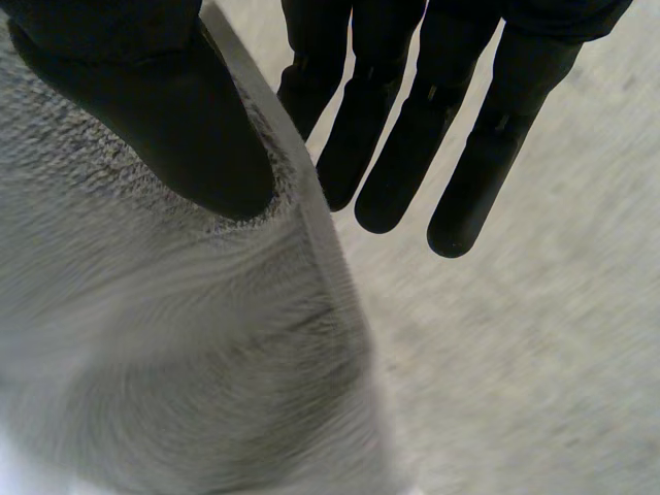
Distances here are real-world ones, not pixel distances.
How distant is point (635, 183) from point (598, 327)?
191 mm

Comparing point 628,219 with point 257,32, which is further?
point 257,32

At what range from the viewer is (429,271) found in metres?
0.581

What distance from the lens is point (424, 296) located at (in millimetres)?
583

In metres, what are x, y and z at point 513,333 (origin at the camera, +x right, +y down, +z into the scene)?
(0.255, 0.122, 0.553)

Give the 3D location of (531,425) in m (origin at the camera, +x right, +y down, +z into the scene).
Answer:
(0.279, 0.246, 0.547)

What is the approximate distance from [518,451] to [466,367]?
0.130 meters

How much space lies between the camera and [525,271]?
1.798ft

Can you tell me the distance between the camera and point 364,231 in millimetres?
606

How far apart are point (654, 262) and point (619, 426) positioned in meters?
0.216

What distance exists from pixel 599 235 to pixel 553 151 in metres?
0.126

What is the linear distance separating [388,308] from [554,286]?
0.225 meters

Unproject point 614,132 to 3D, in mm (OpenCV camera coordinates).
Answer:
(371, -144, 519)

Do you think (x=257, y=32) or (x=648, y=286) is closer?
(x=648, y=286)

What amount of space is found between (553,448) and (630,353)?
0.528 ft

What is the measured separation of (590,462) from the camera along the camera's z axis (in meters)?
0.529

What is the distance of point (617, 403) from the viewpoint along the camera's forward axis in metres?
0.520

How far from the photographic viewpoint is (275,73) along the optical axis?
0.638 m

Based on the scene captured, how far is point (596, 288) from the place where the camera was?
526 millimetres

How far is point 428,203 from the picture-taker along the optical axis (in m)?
0.579
